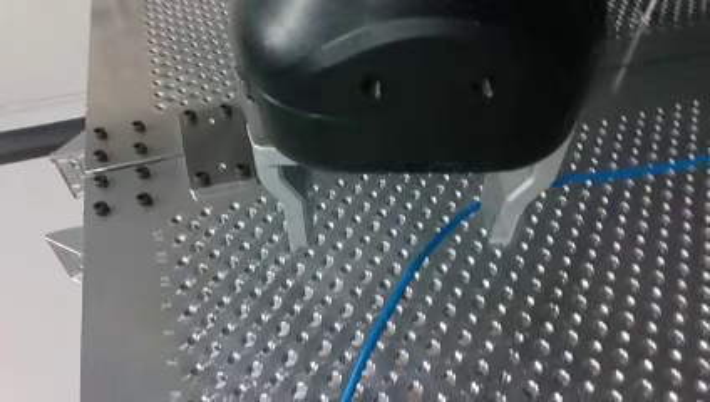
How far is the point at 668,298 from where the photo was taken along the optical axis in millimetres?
322

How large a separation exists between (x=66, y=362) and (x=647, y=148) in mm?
449

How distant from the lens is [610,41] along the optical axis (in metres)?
0.54

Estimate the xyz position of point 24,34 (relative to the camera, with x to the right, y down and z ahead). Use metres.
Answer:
(-0.405, -0.219, 0.611)

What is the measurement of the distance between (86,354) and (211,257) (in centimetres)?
9.2

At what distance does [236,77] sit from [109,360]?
28.8cm

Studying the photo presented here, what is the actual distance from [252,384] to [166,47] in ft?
1.25

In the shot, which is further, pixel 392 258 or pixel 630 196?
pixel 630 196

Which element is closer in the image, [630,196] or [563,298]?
[563,298]

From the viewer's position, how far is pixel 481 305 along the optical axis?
12.66 inches

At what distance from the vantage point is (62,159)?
1.419 ft

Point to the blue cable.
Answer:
(414, 268)

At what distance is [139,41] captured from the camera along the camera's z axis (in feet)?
1.72

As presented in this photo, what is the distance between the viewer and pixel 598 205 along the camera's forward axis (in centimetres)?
37.5

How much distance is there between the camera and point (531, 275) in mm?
333

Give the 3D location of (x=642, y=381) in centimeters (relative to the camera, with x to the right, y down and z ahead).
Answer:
(15.7, 9.2, 28.5)

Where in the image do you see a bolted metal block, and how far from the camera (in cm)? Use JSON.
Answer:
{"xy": [213, 154], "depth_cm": 40.1}

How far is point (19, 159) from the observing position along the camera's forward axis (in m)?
0.47
